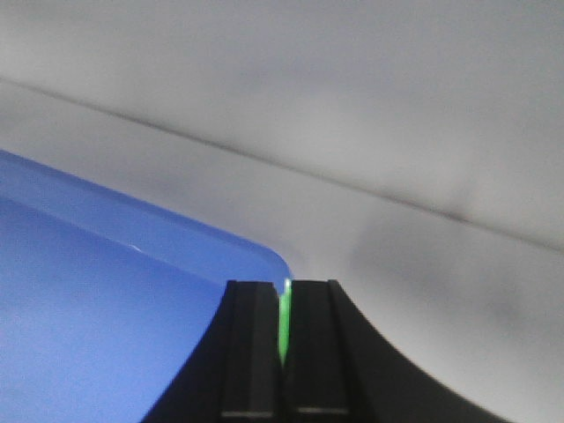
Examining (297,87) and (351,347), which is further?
(297,87)

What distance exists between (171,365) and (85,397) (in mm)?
47

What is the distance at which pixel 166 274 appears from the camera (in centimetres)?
32.2

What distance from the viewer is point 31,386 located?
0.239 m

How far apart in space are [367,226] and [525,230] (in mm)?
154

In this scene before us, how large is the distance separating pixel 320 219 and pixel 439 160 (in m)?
0.131

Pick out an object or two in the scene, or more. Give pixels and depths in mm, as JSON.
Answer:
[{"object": "thin green strip", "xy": [284, 322], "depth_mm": 101}]

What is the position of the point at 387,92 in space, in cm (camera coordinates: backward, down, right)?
(-42.3, -10.1, 10.2)

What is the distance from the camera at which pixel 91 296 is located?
298 mm

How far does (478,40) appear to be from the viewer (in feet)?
1.222

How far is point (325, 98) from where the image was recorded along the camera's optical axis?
452mm

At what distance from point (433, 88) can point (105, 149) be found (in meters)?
0.349

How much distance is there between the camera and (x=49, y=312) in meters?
0.283

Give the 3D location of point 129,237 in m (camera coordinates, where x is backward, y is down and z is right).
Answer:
(-0.344, 0.032, -0.119)

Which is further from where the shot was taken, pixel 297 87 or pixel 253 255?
pixel 297 87

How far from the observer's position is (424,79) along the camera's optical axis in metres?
0.404

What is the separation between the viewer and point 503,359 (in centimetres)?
29.6

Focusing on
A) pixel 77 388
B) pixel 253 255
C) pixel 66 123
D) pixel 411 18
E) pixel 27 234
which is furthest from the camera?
pixel 66 123
